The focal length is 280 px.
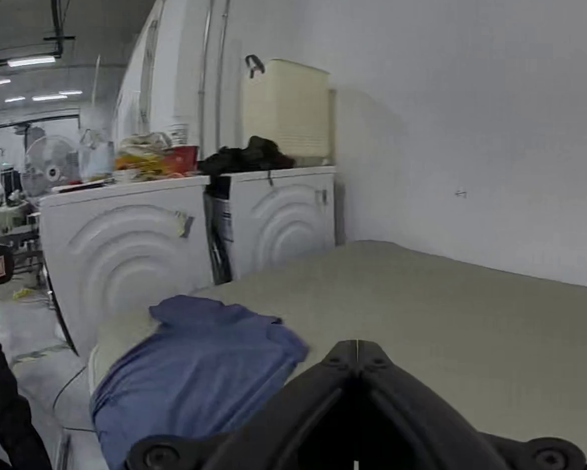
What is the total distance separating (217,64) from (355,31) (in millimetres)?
948

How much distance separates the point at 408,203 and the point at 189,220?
901mm

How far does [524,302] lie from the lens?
0.60 meters

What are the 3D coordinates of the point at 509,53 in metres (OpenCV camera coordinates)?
(0.759, -0.681, 0.680)

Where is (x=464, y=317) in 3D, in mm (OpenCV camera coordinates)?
(406, 211, 585)

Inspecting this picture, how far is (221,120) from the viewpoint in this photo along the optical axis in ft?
5.83

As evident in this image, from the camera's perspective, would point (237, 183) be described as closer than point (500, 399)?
No

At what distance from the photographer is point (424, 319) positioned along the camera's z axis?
610 mm

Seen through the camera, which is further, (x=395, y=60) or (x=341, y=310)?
(x=395, y=60)

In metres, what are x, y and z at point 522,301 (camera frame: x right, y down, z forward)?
(0.631, 0.203, 0.603)

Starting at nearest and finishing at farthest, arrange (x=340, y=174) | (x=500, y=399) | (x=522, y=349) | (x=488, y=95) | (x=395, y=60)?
(x=500, y=399)
(x=522, y=349)
(x=488, y=95)
(x=395, y=60)
(x=340, y=174)

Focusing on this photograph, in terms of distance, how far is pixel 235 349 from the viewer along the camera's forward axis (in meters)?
0.56

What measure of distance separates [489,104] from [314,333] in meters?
1.00

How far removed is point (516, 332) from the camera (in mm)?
479

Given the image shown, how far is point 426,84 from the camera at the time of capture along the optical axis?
3.249ft

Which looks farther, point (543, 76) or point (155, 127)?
point (155, 127)

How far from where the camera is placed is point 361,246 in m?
1.21

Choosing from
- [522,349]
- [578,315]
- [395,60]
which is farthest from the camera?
[395,60]

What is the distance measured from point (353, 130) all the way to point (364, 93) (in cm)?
19.6

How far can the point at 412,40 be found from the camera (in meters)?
0.98

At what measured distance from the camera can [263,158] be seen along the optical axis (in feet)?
3.52

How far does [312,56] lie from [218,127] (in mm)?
756

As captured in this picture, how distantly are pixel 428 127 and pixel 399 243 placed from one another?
550mm
